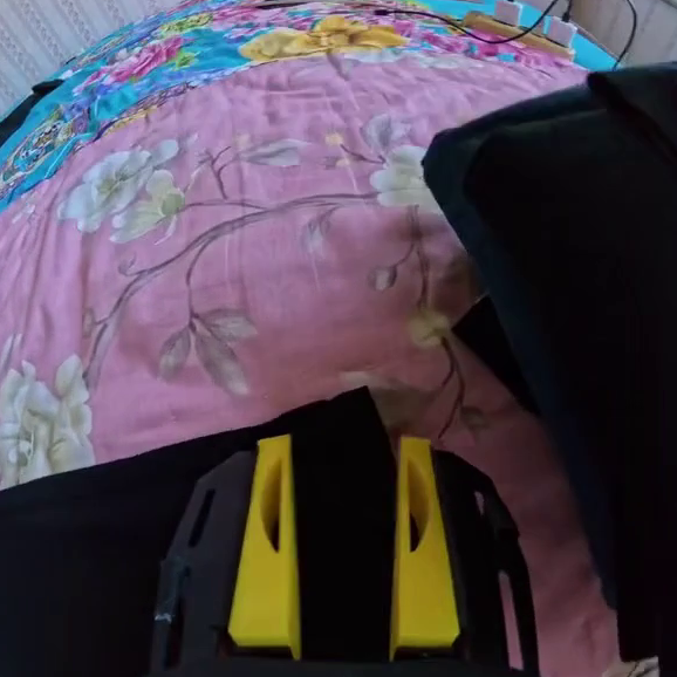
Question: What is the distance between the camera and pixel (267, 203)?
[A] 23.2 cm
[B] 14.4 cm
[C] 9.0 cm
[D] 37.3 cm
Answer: A

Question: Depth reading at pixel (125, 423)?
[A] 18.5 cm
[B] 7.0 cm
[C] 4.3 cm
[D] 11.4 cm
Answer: A

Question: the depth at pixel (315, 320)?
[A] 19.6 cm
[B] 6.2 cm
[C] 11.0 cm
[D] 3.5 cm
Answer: A

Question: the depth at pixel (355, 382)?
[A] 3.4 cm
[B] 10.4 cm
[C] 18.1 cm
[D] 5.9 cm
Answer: C

